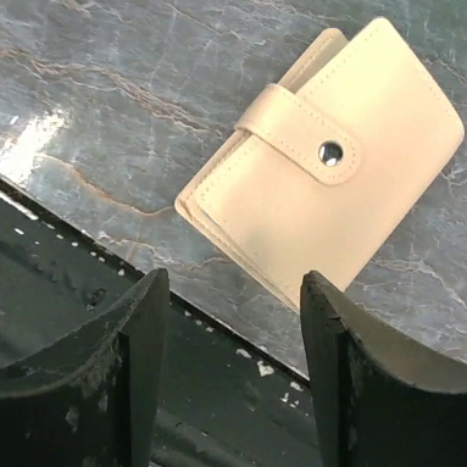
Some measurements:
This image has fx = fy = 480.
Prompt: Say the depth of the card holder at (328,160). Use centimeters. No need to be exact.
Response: around 19 cm

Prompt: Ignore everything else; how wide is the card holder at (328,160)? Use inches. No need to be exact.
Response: around 4 in

